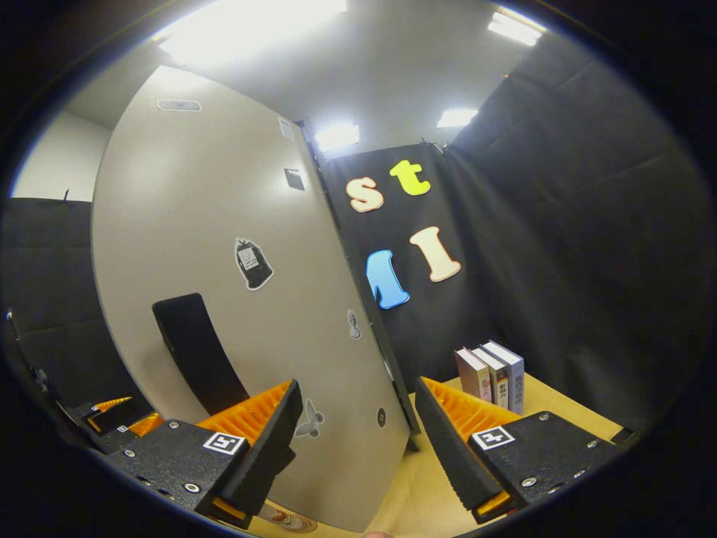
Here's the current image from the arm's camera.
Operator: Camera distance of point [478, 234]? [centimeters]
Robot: 101.8 cm
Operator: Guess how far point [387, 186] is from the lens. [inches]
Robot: 47.5 in
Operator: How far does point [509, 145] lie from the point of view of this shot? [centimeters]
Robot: 72.5 cm
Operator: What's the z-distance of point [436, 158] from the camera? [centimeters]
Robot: 125.2 cm
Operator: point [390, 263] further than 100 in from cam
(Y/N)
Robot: N
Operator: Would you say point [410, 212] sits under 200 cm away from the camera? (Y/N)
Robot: Y
